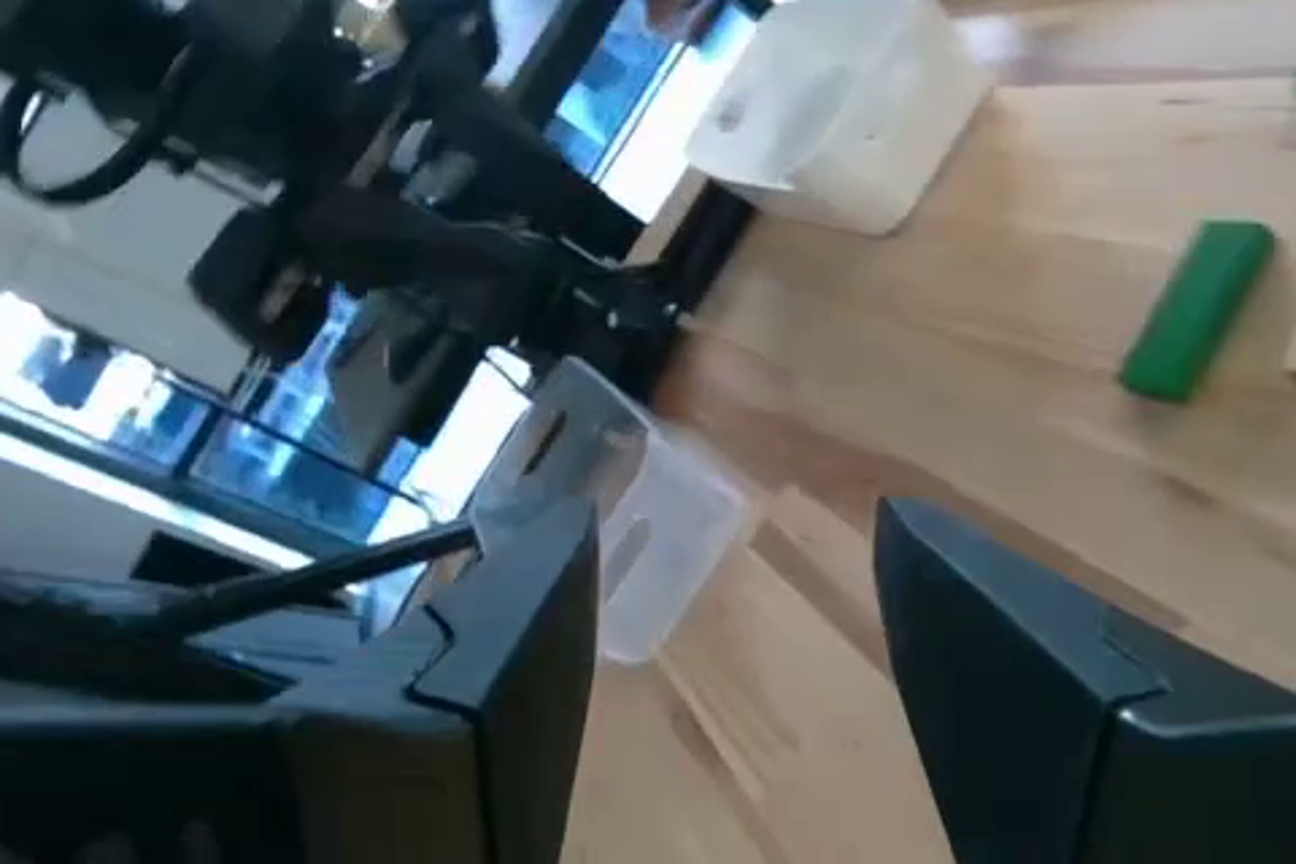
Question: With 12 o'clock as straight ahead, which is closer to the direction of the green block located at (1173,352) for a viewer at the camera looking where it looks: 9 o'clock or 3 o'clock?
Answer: 3 o'clock.

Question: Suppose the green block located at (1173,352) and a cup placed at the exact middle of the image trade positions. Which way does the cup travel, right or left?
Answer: Right.

